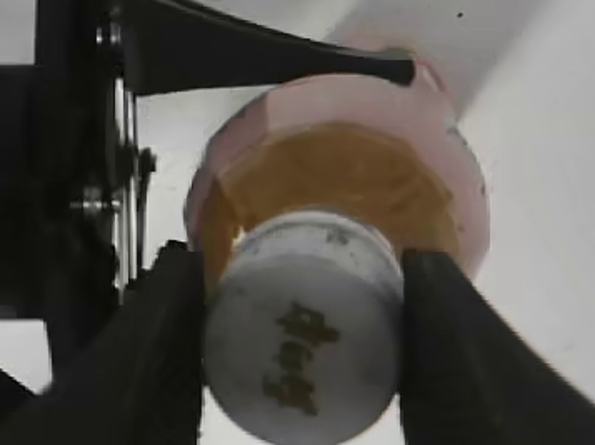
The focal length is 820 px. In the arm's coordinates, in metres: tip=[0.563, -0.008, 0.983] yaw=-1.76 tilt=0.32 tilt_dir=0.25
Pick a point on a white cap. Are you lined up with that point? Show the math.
White cap: pixel (300, 327)
Where the gripper would land: (306, 312)
Gap right in the picture ≈ 0.001 m
Gap up in the picture ≈ 0.004 m
Picture right, in the arm's axes = (cos(yaw), sin(yaw)) = (cos(-1.76), sin(-1.76)) = (-0.188, -0.982)
Picture up, in the arm's axes = (-sin(yaw), cos(yaw)) = (0.982, -0.188)
Move = gap right × picture right + gap up × picture up = 0.001 × (-0.188, -0.982) + 0.004 × (0.982, -0.188) = (0.004, -0.002) m
Target = tip + move = (0.563, -0.008) + (0.004, -0.002) = (0.567, -0.010) m
Length of the move = √(0.004² + (-0.002)²) = 0.004 m
Lined up (within 0.02 m)? 0.004 < 0.02, so yes
